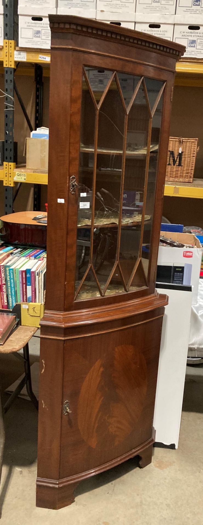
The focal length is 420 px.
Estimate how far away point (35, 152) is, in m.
2.588
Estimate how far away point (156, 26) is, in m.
2.223
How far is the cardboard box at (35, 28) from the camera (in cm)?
232.0
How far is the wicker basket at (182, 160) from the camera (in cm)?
248.8
